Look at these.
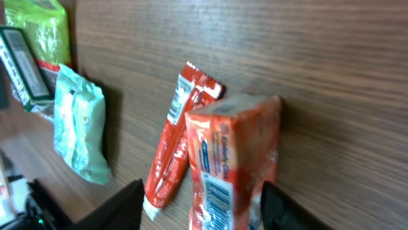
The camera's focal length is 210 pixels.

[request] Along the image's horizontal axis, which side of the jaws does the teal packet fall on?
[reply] left
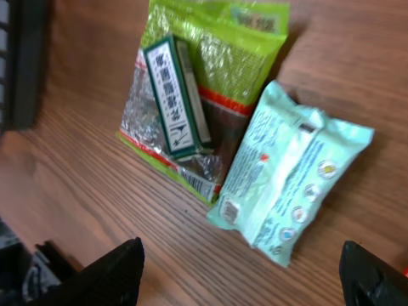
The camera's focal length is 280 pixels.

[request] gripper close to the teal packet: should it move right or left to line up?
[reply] right
